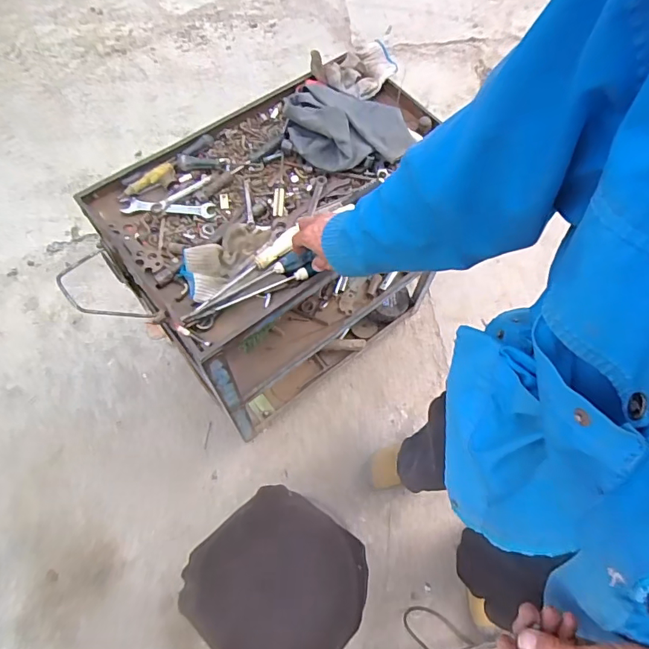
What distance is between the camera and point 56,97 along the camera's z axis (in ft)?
6.736

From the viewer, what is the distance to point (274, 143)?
2.969 feet

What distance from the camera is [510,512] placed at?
41.8cm

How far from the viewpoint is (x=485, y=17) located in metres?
2.051

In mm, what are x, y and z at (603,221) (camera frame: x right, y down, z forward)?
(139, -51, 236)

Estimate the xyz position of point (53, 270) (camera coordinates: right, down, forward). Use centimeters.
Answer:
(-98.7, -19.7, 172.5)

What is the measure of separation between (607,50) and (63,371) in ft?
5.535

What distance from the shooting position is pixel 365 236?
57.3 centimetres

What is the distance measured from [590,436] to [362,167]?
731 millimetres

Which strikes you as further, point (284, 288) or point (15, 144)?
point (15, 144)

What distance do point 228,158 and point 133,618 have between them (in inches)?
48.25

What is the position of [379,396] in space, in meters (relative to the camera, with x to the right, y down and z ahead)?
(0.163, 0.215, 1.411)

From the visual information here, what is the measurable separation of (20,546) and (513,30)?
2.611 metres

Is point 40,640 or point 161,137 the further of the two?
point 161,137

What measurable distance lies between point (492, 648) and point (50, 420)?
4.631 feet

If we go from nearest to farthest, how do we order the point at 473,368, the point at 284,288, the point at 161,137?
the point at 473,368, the point at 284,288, the point at 161,137

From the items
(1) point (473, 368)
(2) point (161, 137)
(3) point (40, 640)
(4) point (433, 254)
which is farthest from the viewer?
(2) point (161, 137)

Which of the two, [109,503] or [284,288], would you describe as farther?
[109,503]

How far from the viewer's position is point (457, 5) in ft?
6.796

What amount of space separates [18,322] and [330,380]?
1.119 metres

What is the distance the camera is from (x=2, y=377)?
5.128 ft

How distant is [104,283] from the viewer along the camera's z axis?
65.35 inches

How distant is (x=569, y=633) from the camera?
0.406 meters
